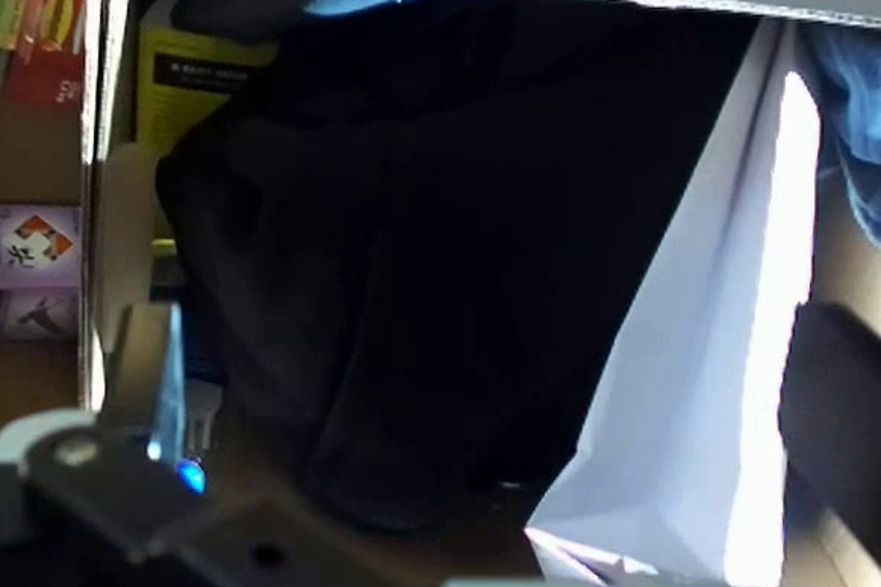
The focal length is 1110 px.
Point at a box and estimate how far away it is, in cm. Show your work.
Pixel: (24, 270)
Edges: (25, 340), (28, 207)
Size in the image = sqrt((28 - 25)^2 + (340 - 207)^2) = 133 px
Real size: about 8.0 cm
Distance from the camera = focal length * real size / size in the image = 1110 * 8.0 / 133 = 66.8 cm
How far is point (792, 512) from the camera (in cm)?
58.0
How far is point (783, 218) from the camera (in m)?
0.39
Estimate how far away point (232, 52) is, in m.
0.53
